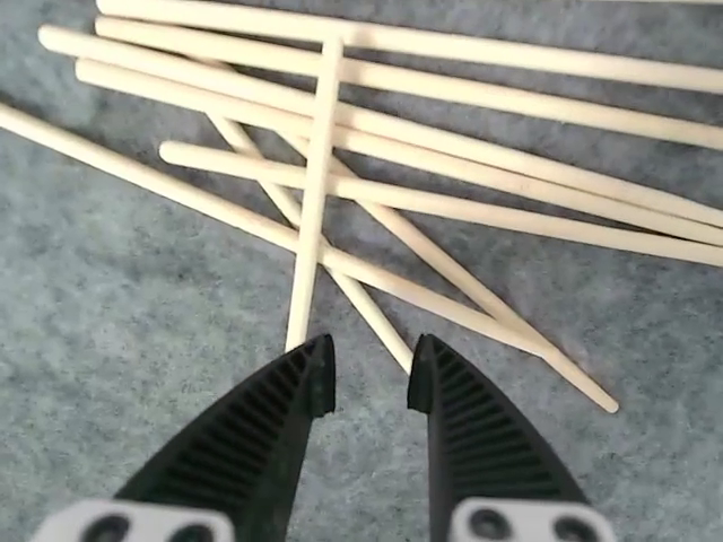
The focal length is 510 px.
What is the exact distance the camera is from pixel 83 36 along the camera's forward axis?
5.33 inches

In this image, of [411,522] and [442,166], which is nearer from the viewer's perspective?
[442,166]

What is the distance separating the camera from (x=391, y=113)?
14.6cm

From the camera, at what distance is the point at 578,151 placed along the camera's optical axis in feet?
0.488

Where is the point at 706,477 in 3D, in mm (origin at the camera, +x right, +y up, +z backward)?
(135, -82, -197)

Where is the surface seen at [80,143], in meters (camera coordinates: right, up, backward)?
(-0.078, 0.035, -0.146)

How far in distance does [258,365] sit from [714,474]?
0.589ft

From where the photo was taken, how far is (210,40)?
13.6 cm

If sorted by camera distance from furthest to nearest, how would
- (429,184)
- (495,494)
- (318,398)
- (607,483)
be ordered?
(607,483) > (429,184) > (318,398) > (495,494)

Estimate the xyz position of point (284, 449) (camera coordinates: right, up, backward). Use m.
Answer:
(-0.014, -0.035, -0.096)

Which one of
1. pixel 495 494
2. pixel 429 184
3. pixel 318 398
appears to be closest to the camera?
pixel 495 494

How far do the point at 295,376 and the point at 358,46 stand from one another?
0.290 ft

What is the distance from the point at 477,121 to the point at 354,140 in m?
0.035

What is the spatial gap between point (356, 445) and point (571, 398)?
0.078 metres

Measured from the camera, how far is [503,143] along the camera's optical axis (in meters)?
0.148

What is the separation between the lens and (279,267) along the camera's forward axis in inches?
6.34

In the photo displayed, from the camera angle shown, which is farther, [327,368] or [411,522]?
[411,522]

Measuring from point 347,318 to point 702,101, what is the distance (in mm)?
121

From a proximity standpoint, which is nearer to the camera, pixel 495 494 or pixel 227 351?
pixel 495 494

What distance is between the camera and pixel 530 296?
0.543ft

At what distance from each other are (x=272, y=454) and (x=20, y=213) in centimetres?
11.8

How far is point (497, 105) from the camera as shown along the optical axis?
14.2 cm

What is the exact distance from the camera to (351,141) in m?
0.146
